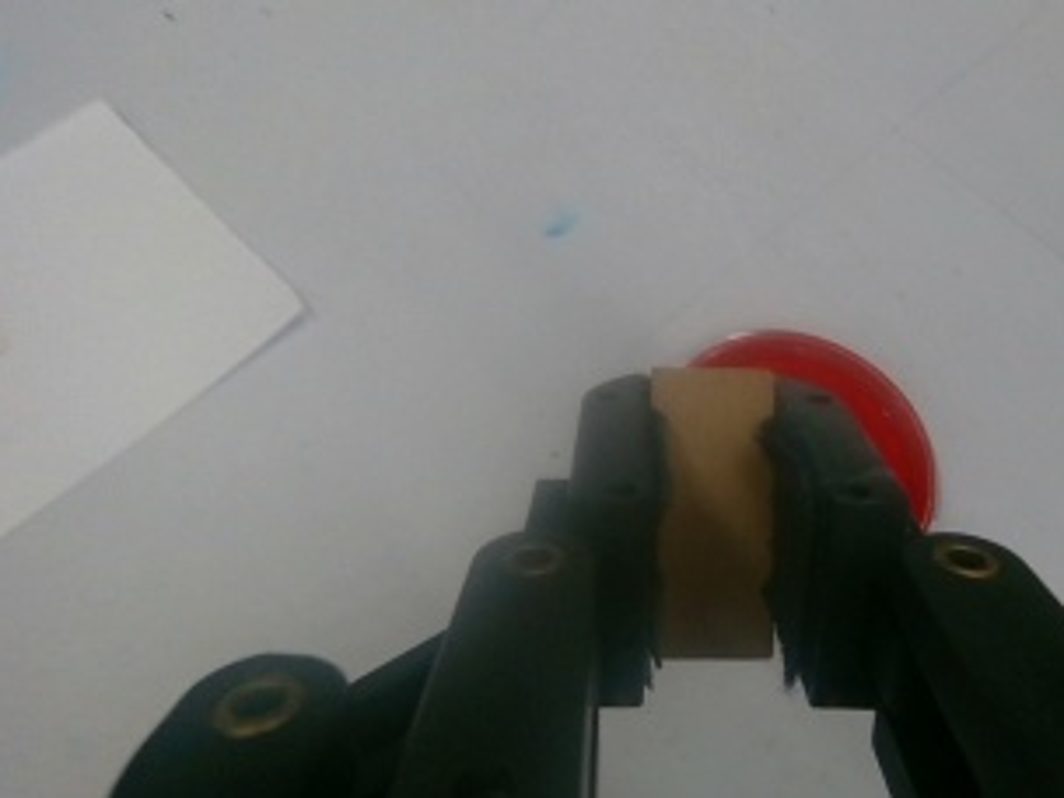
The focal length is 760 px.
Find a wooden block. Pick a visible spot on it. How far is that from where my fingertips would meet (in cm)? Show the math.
Where the fingertips would meet: at (702, 463), depth ≈ 11.2 cm
Wooden block: at (712, 526), depth ≈ 9.5 cm
Forward = object depth - fingertip depth = 9.5 - 11.2 = -1.7 cm
Right of the fingertips ≈ 0.0 cm
Down from the fingertips ≈ 0.7 cm
Total distance = sqrt(forward^2 + right^2 + down^2) = sqrt((-1.7)^2 + 0.0^2 + 0.7^2) = 1.8 cm
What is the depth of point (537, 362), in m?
0.216
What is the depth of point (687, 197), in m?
0.245
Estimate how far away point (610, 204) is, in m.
0.241
